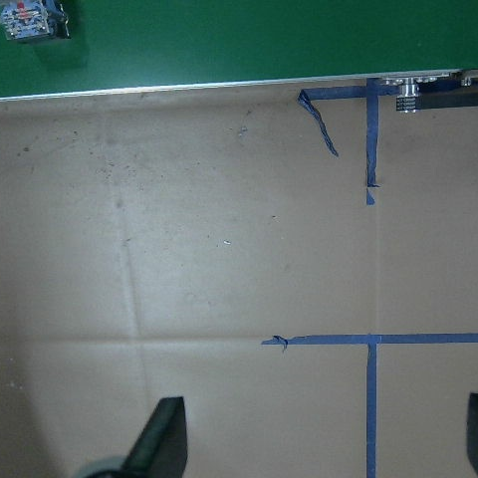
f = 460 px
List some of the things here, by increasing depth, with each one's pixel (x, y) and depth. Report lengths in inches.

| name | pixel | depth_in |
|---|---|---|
| blue tape | [442, 86] | 13.9 |
| blue tape | [382, 90] | 16.0 |
| blue tape | [353, 92] | 16.1 |
| blue tape | [372, 112] | 16.3 |
| blue tape | [304, 100] | 16.3 |
| blue tape | [371, 366] | 18.8 |

